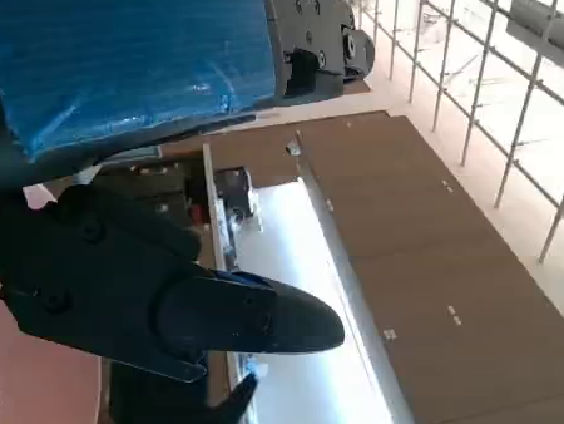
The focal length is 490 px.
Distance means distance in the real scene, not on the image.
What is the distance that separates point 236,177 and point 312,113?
3.324 ft

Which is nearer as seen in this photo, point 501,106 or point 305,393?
point 305,393

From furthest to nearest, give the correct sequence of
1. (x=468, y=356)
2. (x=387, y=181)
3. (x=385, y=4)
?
1. (x=385, y=4)
2. (x=387, y=181)
3. (x=468, y=356)

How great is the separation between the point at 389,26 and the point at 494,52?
144.0 centimetres

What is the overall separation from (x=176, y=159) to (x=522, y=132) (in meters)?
2.34

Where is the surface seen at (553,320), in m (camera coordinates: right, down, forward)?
(1.356, 0.542, 2.406)

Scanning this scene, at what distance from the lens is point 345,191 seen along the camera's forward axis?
3.19 metres

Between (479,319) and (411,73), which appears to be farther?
(411,73)

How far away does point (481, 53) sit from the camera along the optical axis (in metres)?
3.43

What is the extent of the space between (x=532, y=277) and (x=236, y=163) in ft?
6.89

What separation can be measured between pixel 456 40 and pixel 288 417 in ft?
9.59

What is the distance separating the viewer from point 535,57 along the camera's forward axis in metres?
2.96

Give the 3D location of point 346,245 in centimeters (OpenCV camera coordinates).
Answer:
(37.3, 19.2, 283.4)

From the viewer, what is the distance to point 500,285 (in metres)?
2.58

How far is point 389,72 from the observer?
450.8 cm

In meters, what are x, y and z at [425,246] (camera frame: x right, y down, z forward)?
(0.825, 0.199, 2.809)

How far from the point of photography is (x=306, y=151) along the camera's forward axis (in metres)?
3.52

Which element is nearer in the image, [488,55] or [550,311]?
[550,311]

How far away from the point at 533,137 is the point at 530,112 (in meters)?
0.16

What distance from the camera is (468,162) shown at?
3.70 meters

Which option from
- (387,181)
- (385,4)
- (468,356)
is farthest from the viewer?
(385,4)

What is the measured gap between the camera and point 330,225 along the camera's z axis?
3.04 meters

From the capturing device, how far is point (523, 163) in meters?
3.23
